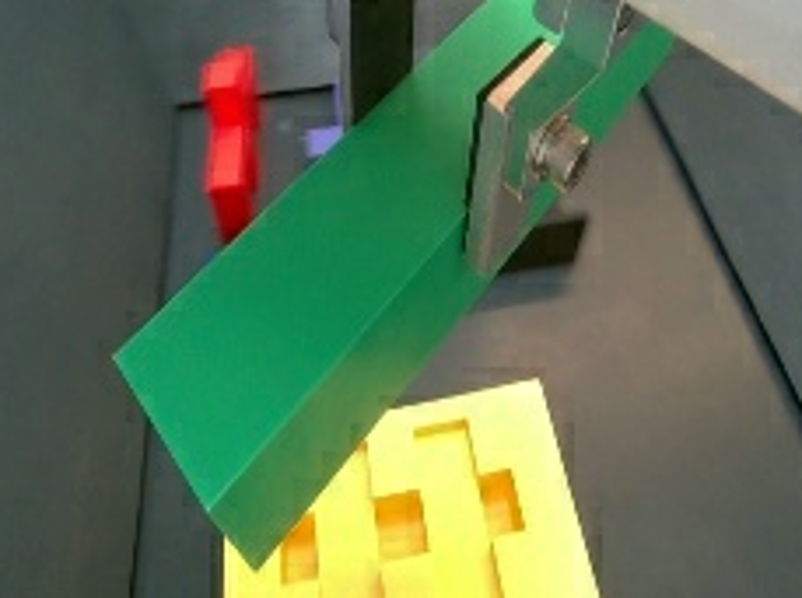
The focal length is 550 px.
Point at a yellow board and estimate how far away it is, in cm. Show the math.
Position in the image: (443, 578)
Opposite edges: (225, 556), (586, 556)
Span in the image = 586 - 225 = 361 px
Physical span ~ 22.9 cm
Distance = focal length * physical span / span in the image = 550 * 22.9 / 361 = 34.9 cm
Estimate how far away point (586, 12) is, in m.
0.11
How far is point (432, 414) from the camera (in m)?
0.39
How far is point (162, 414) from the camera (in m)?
0.12
